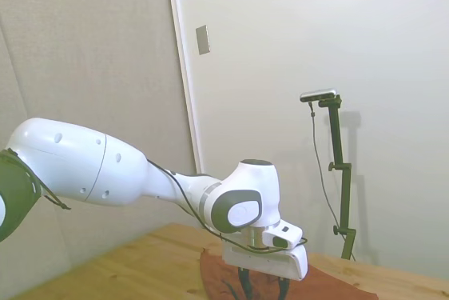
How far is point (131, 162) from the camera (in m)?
0.471
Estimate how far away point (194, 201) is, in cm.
64.1
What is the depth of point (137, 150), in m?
0.493
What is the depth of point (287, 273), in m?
0.672
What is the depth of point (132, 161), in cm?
47.2
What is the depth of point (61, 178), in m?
0.429
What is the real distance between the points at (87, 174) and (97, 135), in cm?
6.1
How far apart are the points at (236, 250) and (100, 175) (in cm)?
38.7
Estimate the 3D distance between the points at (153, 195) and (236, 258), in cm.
25.0
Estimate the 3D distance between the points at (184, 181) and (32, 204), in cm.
31.7
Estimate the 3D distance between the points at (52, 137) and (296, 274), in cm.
51.5
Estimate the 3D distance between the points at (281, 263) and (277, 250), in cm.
3.8
